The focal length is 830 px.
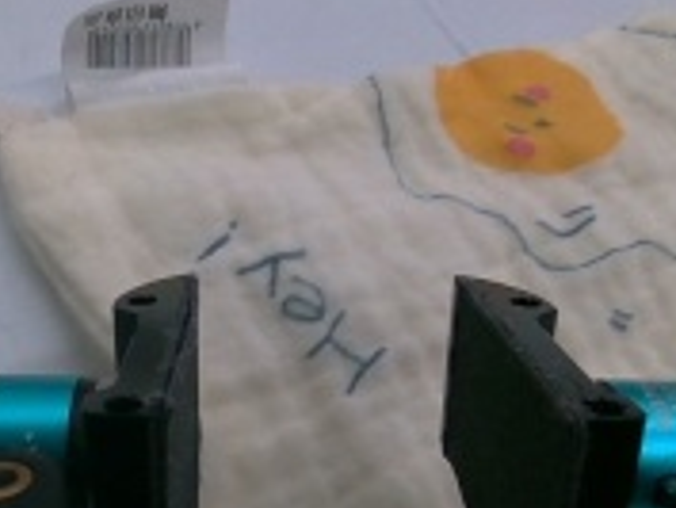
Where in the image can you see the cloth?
[654,231]

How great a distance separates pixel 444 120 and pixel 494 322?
0.258ft

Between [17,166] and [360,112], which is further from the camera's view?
[360,112]

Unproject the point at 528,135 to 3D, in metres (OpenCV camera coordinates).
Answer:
(0.036, -0.023, 0.168)

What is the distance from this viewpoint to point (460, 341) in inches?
3.96

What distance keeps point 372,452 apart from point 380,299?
0.026 m

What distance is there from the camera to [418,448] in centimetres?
10.7

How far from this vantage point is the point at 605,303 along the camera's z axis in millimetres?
141

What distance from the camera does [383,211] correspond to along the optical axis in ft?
0.465

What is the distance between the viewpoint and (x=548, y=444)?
0.251 feet

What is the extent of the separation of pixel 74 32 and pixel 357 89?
0.055 meters

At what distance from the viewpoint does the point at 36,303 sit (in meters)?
0.123

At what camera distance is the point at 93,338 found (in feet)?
0.368

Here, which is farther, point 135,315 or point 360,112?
point 360,112

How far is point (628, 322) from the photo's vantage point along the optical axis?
0.140 m

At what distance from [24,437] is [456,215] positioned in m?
0.089

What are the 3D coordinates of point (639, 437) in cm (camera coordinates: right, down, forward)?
(2.5, 1.6, 7.3)
